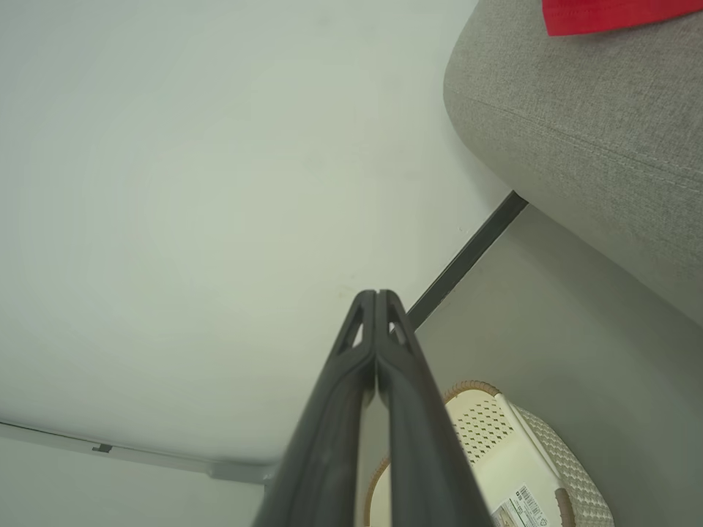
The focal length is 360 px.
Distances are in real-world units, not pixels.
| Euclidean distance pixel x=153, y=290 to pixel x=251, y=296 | 16.7 centimeters |
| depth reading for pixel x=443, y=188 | 63.4 centimeters |
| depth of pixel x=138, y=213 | 60.4 centimeters |
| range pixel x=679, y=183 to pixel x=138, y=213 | 66.4 centimeters |
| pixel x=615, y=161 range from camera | 19.7 centimeters |
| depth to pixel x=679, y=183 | 15.9 centimeters |
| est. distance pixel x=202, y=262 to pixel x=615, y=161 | 62.8 centimeters |
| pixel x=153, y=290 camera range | 68.5 centimeters |
